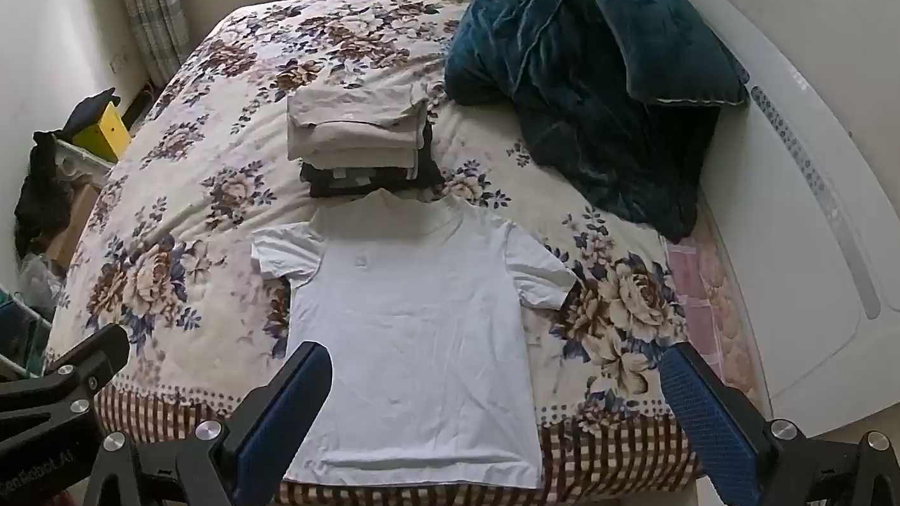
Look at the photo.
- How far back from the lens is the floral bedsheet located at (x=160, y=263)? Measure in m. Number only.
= 0.672
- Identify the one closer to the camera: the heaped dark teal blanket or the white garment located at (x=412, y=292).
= white garment
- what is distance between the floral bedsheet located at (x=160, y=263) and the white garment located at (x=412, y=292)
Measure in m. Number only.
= 0.632
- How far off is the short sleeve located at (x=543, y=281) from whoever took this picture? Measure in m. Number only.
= 0.815
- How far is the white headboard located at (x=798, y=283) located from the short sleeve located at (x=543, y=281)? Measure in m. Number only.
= 0.583
